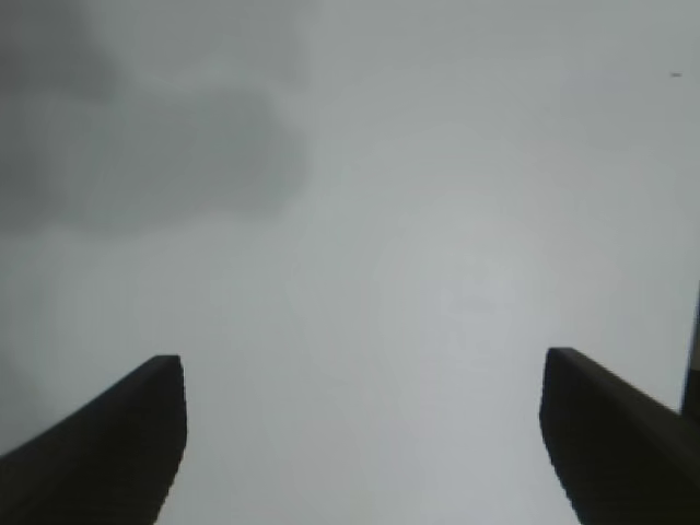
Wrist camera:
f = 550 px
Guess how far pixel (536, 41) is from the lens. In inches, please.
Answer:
10.7 in.
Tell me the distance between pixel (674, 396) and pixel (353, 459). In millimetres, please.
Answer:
191 mm.
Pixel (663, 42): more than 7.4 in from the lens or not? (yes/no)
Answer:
Yes.
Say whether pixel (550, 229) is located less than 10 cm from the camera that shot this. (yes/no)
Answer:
No.
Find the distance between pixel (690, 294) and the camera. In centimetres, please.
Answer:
31.2 cm.
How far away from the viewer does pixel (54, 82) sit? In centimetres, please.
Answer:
25.3 cm.
